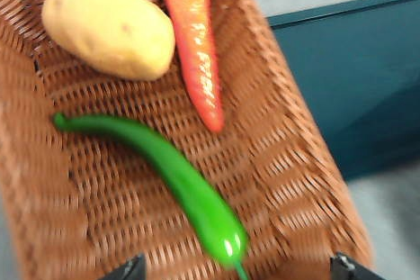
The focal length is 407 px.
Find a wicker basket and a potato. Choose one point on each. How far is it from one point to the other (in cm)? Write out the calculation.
Wicker basket: at (305, 194), depth ≈ 28.4 cm
Potato: at (109, 26), depth ≈ 27.2 cm
Offset across the image ≈ 17.3 cm
Depth offset = 28.4 − 27.2 = 1.2 cm
Distance = √(offset across the image² + depth offset²) = √(17.3² + 1.2²) = 17.3 cm
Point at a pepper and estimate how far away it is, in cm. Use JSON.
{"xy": [175, 181], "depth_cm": 27.9}
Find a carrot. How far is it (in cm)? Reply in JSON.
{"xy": [197, 51], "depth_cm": 30.2}
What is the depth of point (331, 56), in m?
0.379
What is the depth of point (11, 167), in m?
0.239
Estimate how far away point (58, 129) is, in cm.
29.5
